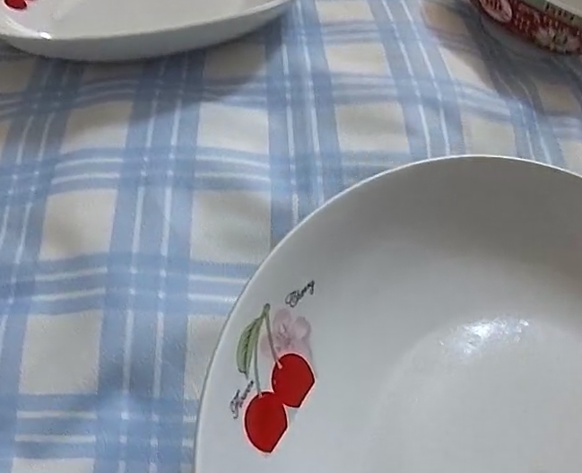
Measured point to point, the surface at (173, 189) and the surface at (404, 392) are 11.5 cm apart.
Checking the surface at (404, 392) against the surface at (369, 114), the one with less depth is the surface at (404, 392).
Seen from the camera, the surface at (524, 413) lies at a depth of 14.7 cm.
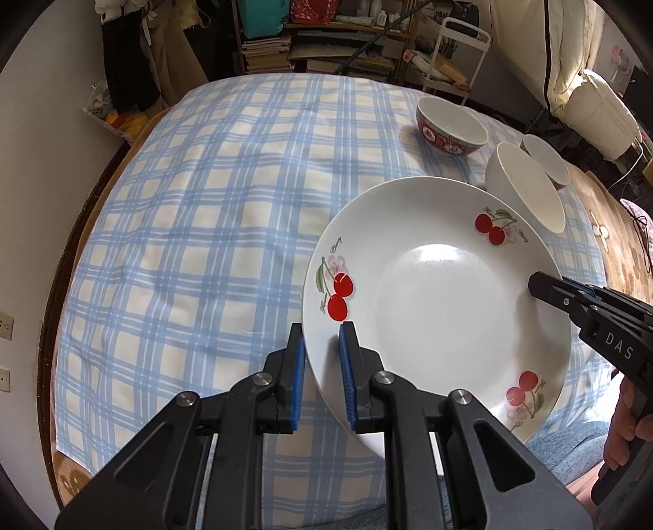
Measured point to point, the surface at (525, 169) and the surface at (258, 138) are 37.1 cm apart.
Checking the surface at (414, 210) against the surface at (525, 169), the one with less depth is the surface at (414, 210).
Seen from the camera, the surface at (401, 103) lies at a depth of 34.4 cm.
